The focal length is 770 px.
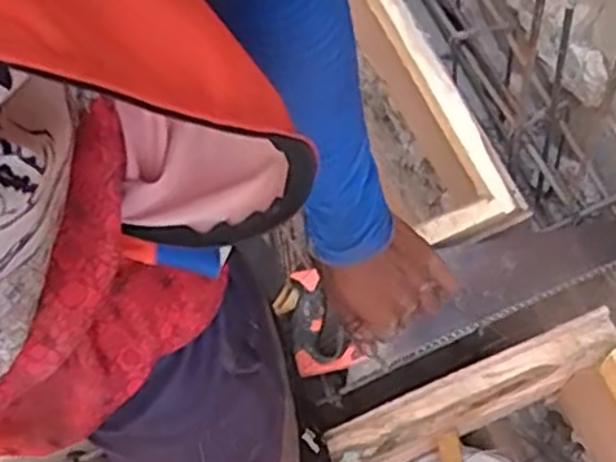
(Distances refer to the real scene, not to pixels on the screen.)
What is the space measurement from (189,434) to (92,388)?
8.5 centimetres

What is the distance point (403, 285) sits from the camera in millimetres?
640

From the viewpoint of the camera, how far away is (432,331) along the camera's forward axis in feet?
2.643

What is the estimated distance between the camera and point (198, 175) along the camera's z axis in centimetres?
43.2

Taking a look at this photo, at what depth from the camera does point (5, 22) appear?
19.4 cm

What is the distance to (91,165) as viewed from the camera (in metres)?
0.382

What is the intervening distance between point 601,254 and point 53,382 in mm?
572

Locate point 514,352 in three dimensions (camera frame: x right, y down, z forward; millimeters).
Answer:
(220, 129, 794)

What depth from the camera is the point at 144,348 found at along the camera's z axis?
1.627 feet

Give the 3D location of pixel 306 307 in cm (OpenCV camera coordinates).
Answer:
(0.0, 8.4, 83.2)

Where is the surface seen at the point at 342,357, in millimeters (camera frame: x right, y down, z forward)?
(37, 135, 808)

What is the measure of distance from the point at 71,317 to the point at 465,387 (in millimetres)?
492

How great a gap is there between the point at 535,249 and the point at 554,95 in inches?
7.74

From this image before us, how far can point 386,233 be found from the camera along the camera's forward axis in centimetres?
61.3

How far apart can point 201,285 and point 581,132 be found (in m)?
0.626

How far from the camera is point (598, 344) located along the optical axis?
78.4 cm

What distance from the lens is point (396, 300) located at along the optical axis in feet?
2.114
